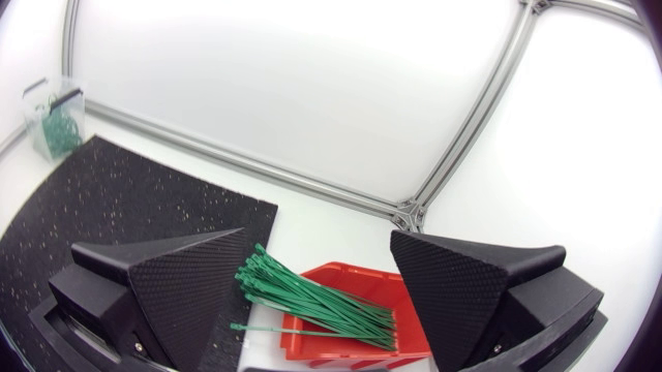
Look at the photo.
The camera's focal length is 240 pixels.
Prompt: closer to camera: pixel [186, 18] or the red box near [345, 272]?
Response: red box near [345, 272]

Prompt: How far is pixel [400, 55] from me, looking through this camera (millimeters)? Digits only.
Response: 439

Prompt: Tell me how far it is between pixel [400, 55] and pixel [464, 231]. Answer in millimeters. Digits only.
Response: 409

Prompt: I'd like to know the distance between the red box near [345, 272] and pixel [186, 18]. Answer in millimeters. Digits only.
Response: 632

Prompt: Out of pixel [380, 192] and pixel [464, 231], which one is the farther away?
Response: pixel [380, 192]

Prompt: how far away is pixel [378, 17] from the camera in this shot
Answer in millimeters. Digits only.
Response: 396

